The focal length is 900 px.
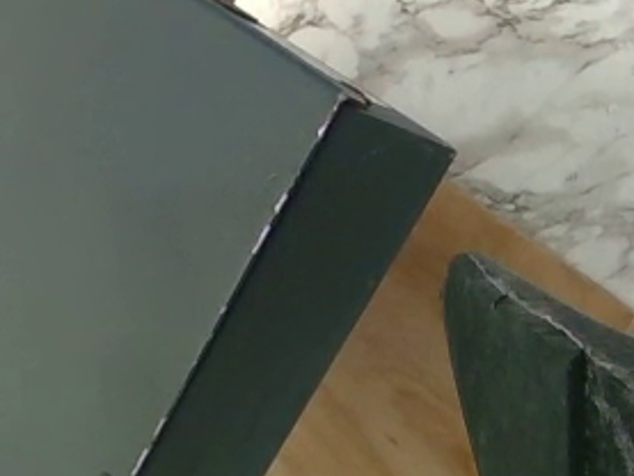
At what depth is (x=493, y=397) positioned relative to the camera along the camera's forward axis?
0.128m

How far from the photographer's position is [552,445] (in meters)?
0.107

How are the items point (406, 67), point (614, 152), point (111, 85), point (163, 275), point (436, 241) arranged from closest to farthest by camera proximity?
point (163, 275), point (111, 85), point (614, 152), point (436, 241), point (406, 67)

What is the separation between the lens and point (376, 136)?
0.586 feet

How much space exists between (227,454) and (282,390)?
0.019 meters

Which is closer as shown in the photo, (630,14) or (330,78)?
(330,78)

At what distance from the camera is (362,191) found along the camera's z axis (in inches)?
7.32

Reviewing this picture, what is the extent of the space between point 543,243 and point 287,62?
1.086 feet

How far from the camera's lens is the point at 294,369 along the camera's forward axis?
8.13 inches

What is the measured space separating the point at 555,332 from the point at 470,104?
436 mm

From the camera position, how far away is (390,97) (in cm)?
57.0

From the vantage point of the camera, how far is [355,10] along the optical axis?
60.6 cm

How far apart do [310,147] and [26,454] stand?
0.108 meters

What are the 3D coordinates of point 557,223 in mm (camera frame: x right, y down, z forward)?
(123, -9, 481)

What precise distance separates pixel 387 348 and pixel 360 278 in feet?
1.049

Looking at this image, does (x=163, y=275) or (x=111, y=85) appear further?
(x=111, y=85)

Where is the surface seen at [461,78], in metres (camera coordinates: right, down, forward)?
(0.085, -0.095, 0.539)

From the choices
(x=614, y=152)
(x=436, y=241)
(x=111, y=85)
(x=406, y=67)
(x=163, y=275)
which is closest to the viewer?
(x=163, y=275)

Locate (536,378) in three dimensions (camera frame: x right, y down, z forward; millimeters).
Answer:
(25, 16, 111)

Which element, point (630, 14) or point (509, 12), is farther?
point (509, 12)

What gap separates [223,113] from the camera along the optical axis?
0.187 m

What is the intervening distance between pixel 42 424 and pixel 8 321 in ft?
0.103

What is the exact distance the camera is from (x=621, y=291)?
1.487 feet
